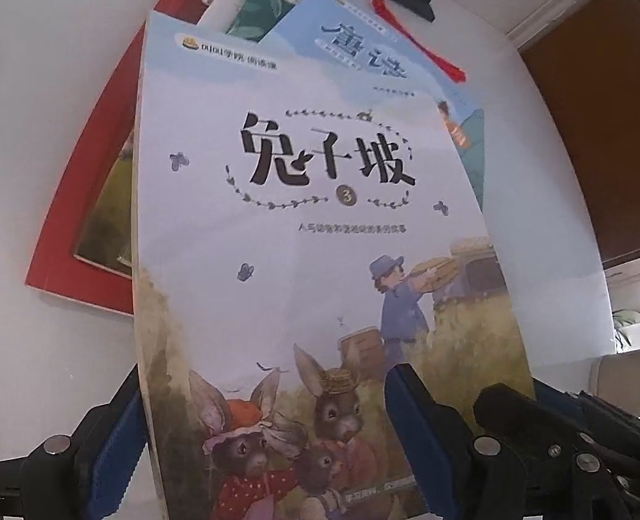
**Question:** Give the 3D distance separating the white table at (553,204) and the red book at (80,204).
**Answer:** 40.4 centimeters

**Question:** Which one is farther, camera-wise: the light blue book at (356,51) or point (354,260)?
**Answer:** the light blue book at (356,51)

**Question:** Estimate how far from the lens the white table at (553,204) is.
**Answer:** 34.1 centimeters

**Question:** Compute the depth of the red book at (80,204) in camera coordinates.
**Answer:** 12.5 centimeters

